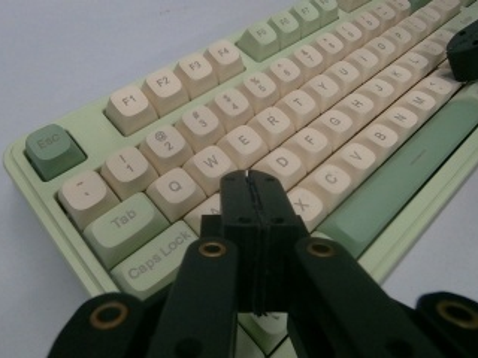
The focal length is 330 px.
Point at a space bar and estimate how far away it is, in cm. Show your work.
Pixel: (362, 215)
Opposite edges: (388, 159), (419, 187)
Size in pixels = √((419 - 388)² + (187 - 159)²) = 42 px
Actual size ≈ 1.7 cm
Distance from the camera = focal length · actual size / size in pixels = 330 · 1.7 / 42 = 13.4 cm
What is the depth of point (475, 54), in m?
0.165
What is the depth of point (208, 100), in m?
0.160
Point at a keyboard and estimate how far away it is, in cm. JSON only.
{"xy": [320, 100], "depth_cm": 16.2}
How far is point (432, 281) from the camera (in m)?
0.142
